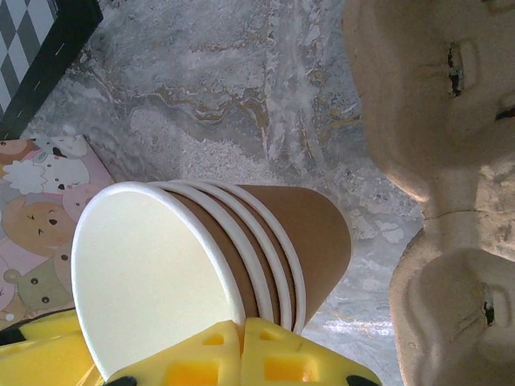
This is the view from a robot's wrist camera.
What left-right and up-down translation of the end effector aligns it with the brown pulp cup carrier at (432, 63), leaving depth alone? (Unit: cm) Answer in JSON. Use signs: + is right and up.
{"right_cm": 7.6, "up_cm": 6.7}

